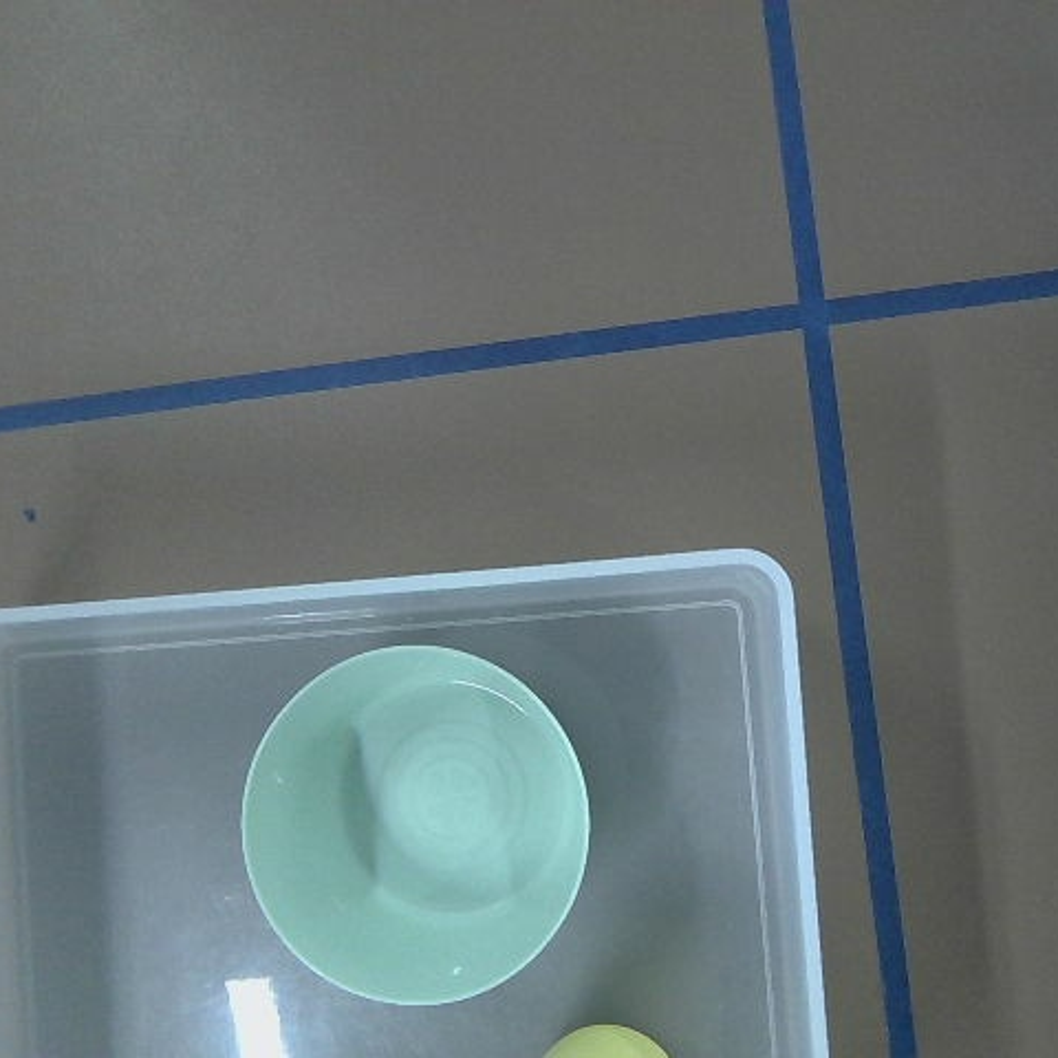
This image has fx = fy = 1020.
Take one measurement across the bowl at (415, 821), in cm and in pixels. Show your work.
True size ≈ 12.2 cm
Opposite edges: (415, 646), (415, 1003)
Size in the image = 1003 − 646 = 357 px
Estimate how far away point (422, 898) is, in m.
0.386
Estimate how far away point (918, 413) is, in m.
0.387
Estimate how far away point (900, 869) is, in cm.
38.0
